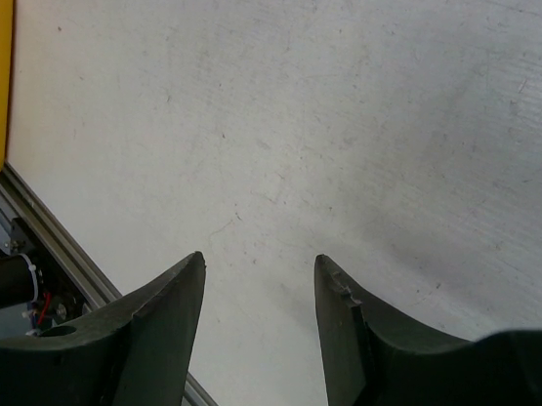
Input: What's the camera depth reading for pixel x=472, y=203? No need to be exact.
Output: ~7 inches
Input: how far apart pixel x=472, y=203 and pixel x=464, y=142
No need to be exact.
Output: ~1 inch
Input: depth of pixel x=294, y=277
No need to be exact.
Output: ~10 inches
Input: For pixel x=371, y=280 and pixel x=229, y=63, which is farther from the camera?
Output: pixel x=229, y=63
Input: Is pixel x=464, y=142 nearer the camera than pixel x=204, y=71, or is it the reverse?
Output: pixel x=464, y=142
